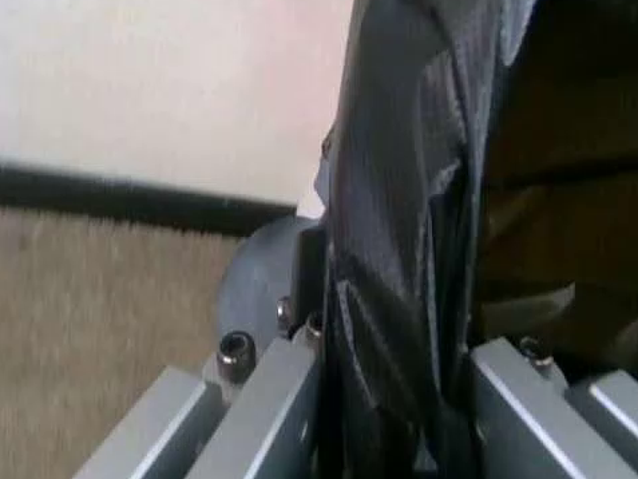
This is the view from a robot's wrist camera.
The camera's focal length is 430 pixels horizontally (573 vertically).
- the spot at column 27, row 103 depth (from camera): 38 cm
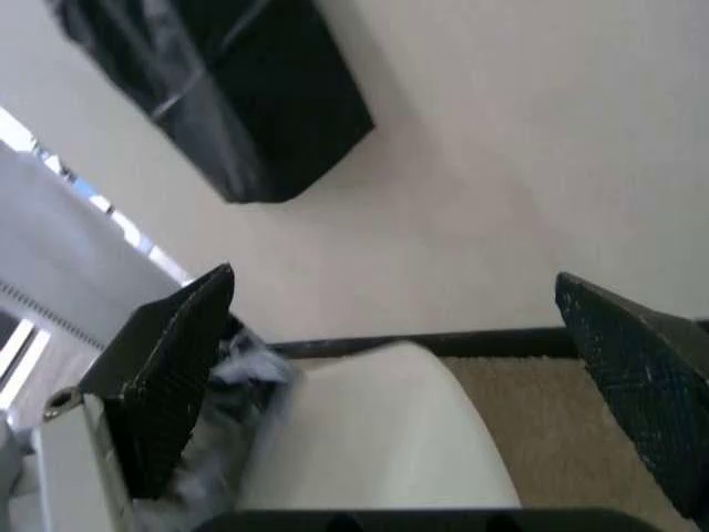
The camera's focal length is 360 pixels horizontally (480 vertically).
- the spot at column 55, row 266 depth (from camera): 116 cm
